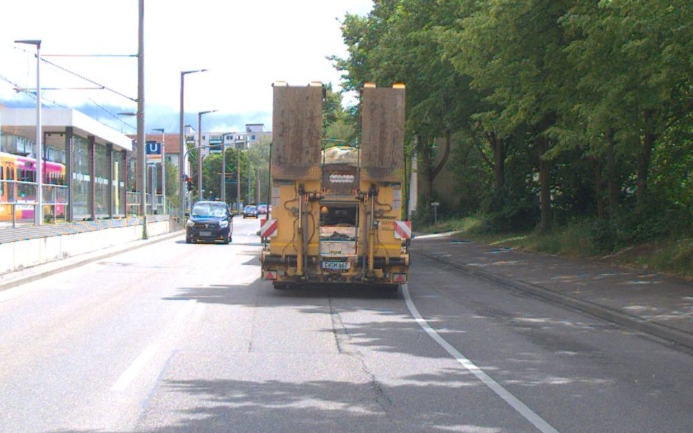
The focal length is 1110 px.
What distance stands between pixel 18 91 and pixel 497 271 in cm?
2515

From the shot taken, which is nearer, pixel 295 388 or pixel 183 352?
pixel 295 388

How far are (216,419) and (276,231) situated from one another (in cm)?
1054

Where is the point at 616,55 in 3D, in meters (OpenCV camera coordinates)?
(4.71, -2.69, 19.48)

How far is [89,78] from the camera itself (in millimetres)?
43825

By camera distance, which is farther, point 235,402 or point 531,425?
point 235,402

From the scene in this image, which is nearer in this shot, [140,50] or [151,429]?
[151,429]

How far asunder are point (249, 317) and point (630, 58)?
323 inches

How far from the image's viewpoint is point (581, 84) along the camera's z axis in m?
20.2

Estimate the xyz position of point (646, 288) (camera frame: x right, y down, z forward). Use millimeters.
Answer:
(5183, 1185, 19322)

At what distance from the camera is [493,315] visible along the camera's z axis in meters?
16.4

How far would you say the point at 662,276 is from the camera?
69.8 ft

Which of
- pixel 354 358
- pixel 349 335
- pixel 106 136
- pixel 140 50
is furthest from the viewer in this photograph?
pixel 140 50

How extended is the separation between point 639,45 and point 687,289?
13.0 feet

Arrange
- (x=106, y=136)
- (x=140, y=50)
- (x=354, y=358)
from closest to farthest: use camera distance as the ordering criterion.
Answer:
(x=354, y=358) < (x=106, y=136) < (x=140, y=50)

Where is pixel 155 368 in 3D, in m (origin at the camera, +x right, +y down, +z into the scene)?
(-1.78, 1.35, 10.30)

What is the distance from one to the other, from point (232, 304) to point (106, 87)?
2855 centimetres

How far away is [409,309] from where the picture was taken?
55.7 feet

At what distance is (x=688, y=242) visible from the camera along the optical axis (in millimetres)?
23793

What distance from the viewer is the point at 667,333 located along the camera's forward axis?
46.4ft

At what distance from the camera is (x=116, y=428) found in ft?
24.7

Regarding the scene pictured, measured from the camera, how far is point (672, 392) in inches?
375

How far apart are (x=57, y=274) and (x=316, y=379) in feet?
46.4
